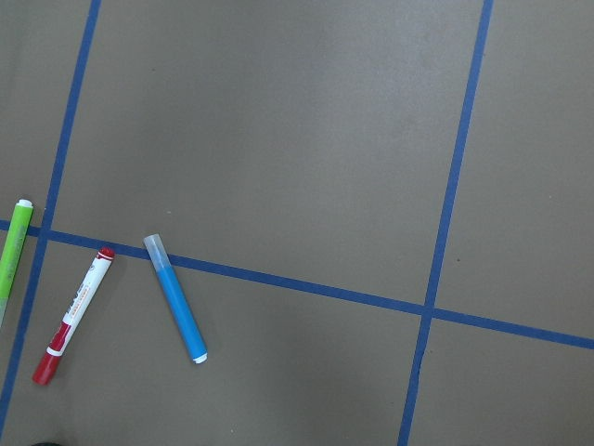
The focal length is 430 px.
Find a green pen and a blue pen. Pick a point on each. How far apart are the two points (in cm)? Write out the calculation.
Green pen: pixel (23, 209), depth ≈ 42.4 cm
Blue pen: pixel (182, 313), depth ≈ 41.8 cm
Gap across the image ≈ 18.9 cm
Depth gap = 42.4 - 41.8 = 0.6 cm
Distance = √(gap across the image² + depth gap²) = √(18.9² + 0.6²) = 18.9 cm
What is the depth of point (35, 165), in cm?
43.7
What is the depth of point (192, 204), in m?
0.436
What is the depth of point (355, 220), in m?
0.437
